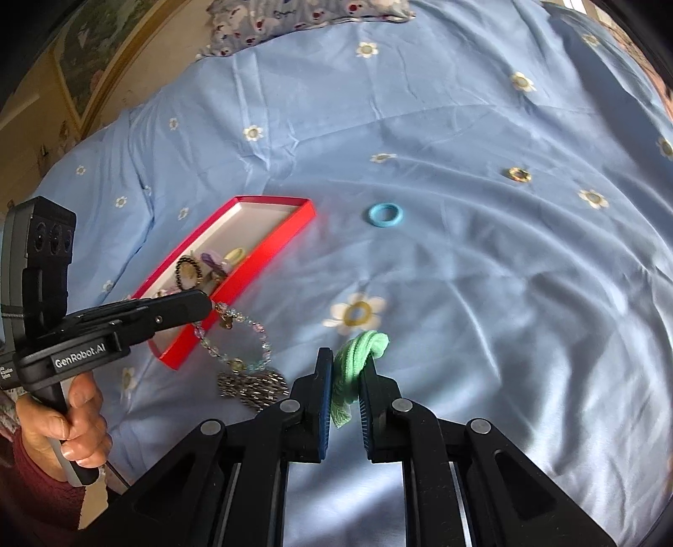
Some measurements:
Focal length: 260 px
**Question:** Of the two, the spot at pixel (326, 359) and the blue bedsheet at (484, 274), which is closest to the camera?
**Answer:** the spot at pixel (326, 359)

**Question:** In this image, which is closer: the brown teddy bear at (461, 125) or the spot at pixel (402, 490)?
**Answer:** not in view

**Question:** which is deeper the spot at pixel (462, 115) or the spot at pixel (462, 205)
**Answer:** the spot at pixel (462, 115)

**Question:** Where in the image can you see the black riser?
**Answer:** not in view

